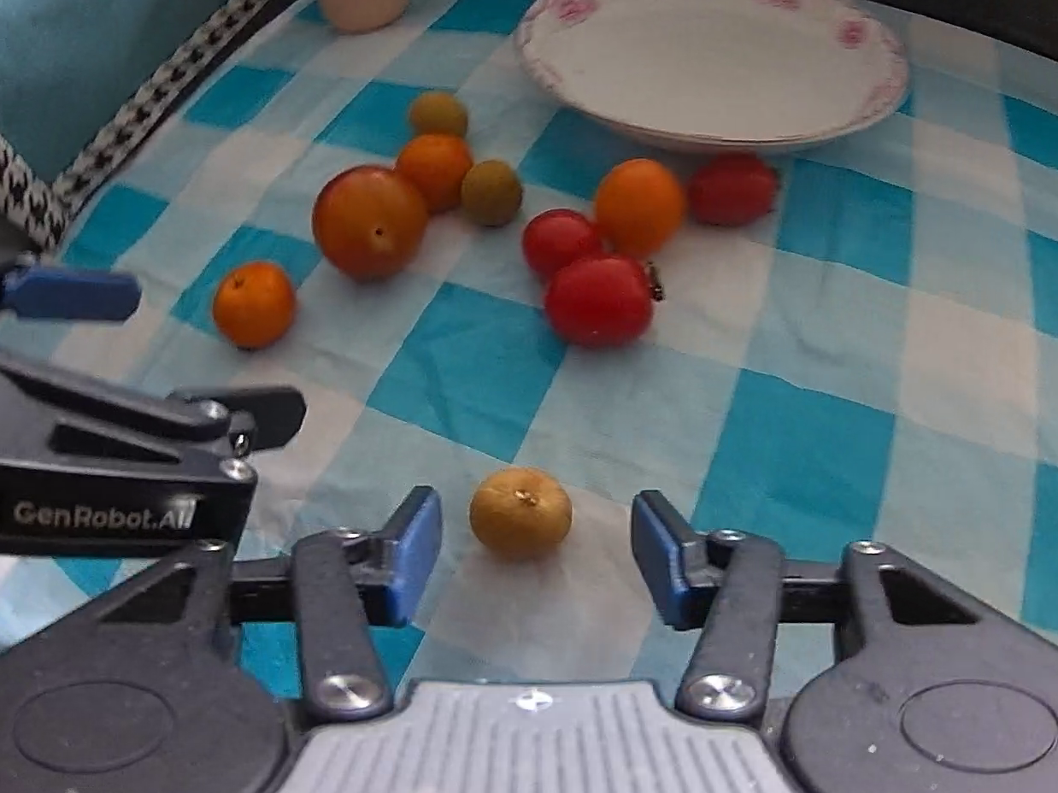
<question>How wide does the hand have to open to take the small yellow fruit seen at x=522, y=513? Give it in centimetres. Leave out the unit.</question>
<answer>2.8</answer>
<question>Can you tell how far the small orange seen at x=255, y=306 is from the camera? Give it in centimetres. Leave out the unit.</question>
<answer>21.6</answer>
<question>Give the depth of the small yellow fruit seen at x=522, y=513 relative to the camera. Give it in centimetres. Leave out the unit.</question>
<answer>16.5</answer>
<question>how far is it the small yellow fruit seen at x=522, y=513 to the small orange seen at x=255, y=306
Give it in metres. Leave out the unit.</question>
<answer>0.125</answer>
